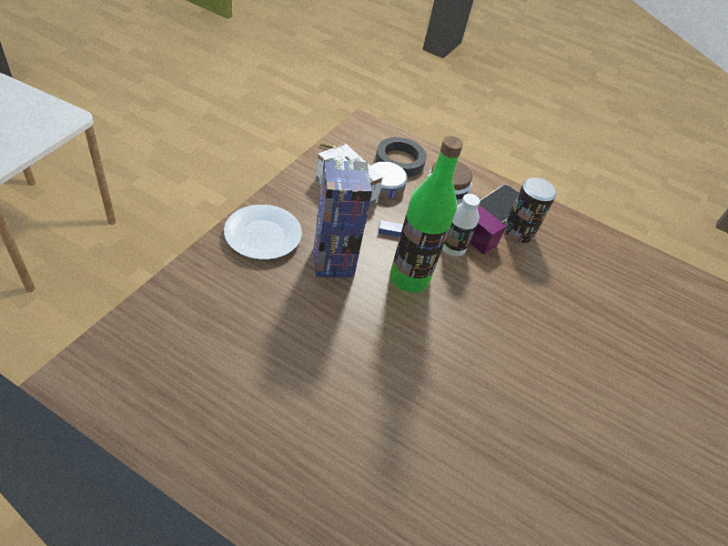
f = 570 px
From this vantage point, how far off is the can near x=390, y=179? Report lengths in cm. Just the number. 117.6
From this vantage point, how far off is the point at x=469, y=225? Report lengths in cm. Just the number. 104.5
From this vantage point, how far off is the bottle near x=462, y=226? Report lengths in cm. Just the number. 104.8
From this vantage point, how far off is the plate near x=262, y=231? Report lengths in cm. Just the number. 106.8
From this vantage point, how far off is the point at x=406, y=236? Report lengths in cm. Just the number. 94.9
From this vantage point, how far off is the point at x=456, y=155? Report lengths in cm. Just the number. 83.1
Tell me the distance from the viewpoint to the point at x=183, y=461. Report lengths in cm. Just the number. 77.1
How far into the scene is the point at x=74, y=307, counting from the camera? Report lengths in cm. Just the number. 186.8
